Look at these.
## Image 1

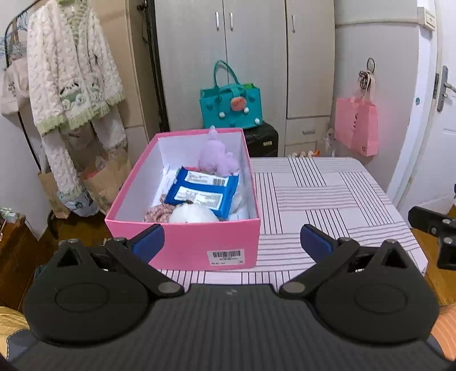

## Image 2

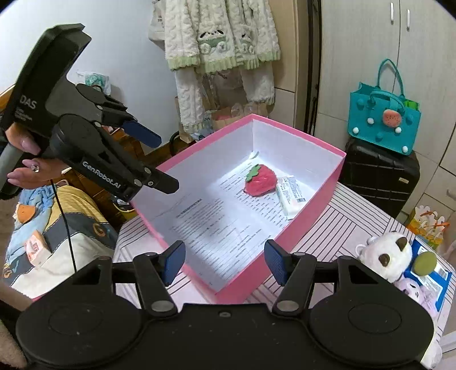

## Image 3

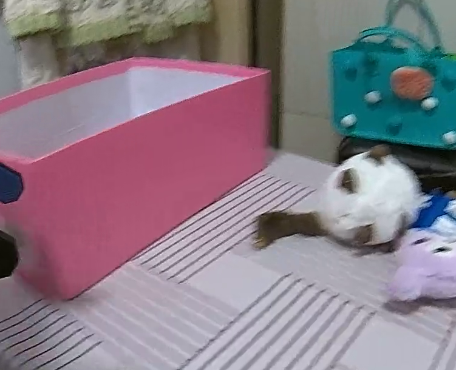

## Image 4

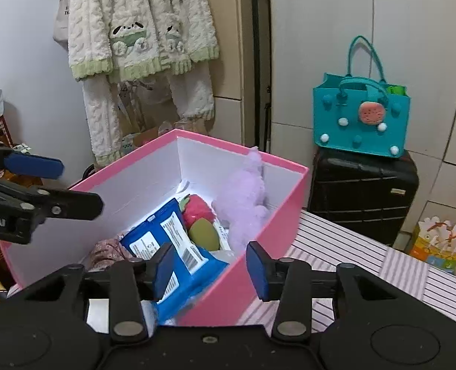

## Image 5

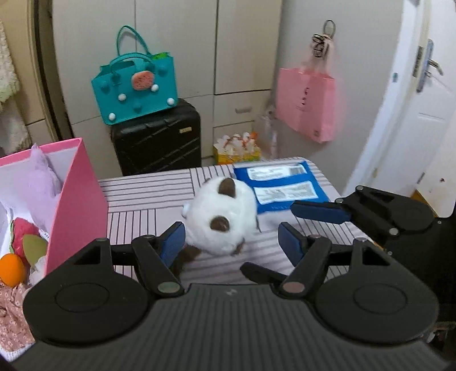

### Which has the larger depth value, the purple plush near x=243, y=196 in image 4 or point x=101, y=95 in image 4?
point x=101, y=95 in image 4

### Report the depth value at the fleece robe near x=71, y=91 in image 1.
approximately 25.3 in

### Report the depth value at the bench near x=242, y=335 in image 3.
approximately 10.7 in

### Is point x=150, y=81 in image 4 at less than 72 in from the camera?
yes

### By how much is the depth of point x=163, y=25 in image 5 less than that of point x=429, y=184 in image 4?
8.0 in

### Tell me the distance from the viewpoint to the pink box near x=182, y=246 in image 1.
approximately 10.2 in

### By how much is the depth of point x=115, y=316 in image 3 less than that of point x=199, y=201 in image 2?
4.1 in

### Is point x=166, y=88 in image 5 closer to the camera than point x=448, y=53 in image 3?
yes

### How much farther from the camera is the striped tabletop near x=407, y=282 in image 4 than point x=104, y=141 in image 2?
5.2 in

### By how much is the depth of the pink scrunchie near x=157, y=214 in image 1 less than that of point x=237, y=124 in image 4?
34.5 in

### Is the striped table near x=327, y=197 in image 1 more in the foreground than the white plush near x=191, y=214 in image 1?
no

